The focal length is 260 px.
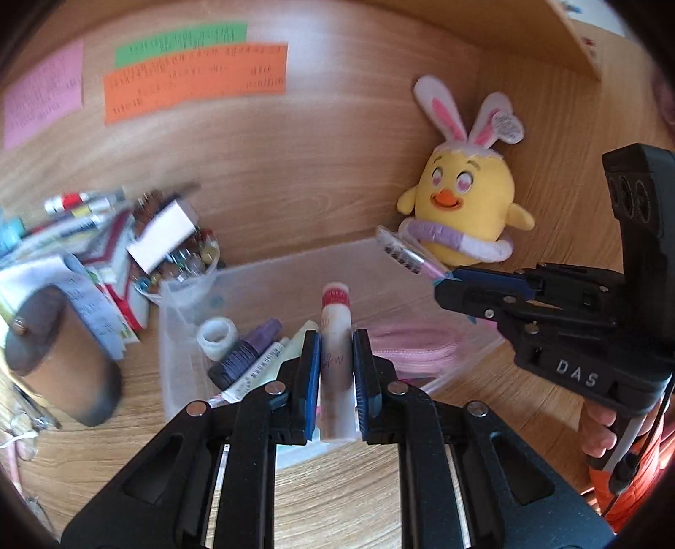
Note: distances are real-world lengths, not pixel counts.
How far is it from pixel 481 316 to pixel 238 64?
12.26 inches

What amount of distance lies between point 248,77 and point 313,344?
0.274 metres

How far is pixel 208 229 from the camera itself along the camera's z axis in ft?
0.910

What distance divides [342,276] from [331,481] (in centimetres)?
20.4

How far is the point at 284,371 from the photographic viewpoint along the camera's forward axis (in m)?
0.091

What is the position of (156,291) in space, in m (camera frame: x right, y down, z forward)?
(-0.183, 0.018, 0.217)

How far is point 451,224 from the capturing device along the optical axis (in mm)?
304

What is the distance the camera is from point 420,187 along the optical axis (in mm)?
357

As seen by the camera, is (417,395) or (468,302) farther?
(468,302)

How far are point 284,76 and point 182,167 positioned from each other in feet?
0.505

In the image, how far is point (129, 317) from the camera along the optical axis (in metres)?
0.202

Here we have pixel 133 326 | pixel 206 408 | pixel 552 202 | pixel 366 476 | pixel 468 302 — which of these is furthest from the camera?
pixel 552 202

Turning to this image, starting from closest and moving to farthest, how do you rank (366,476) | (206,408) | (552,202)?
1. (206,408)
2. (366,476)
3. (552,202)

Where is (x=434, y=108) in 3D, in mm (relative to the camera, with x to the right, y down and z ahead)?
(136, -231, 294)

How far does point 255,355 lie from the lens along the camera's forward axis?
0.206 meters

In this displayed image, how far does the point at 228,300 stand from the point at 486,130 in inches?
15.72

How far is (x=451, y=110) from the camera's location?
28.7cm

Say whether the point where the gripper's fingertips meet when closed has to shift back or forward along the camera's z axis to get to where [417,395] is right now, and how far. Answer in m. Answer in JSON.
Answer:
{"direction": "back", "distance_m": 0.058}

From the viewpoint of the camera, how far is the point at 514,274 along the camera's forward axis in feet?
0.463

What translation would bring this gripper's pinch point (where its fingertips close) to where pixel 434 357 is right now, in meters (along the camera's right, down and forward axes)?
(0.067, 0.023, 0.033)

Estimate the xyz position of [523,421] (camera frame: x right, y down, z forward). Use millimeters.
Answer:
(193, 153, 185)

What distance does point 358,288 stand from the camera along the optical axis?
309mm

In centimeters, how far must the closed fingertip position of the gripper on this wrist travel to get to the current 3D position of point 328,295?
2.4

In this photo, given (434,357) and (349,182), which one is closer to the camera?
(434,357)

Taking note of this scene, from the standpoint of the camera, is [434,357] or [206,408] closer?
[206,408]

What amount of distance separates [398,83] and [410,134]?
84 mm

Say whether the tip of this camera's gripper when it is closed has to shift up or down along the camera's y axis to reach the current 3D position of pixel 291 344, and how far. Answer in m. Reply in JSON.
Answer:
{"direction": "down", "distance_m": 0.025}
